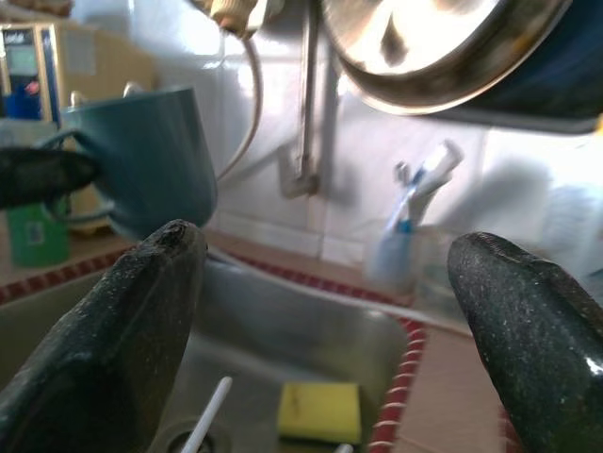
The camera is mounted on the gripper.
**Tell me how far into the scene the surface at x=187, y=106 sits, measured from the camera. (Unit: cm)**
21.1

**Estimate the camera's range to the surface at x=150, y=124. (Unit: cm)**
19.7

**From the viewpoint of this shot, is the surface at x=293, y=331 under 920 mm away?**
yes

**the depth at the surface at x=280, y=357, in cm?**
51.2

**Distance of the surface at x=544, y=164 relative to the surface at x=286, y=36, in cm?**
35.6

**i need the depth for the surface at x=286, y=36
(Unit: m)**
0.514

